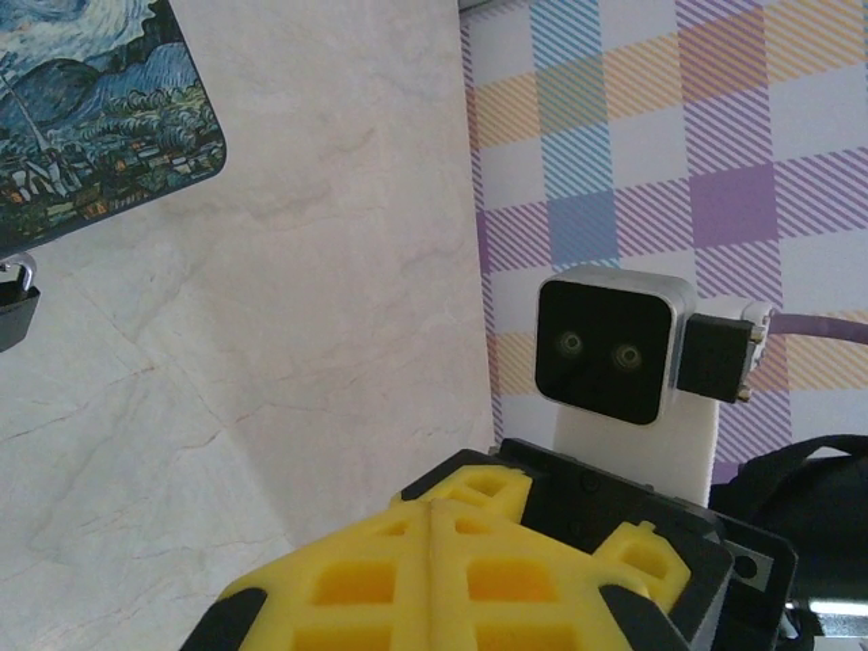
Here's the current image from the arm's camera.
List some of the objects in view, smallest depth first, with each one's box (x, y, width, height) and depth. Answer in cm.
starry night painting mat: [0, 0, 225, 259], 17.3 cm
checkered cloth: [462, 0, 406, 476], 62.7 cm

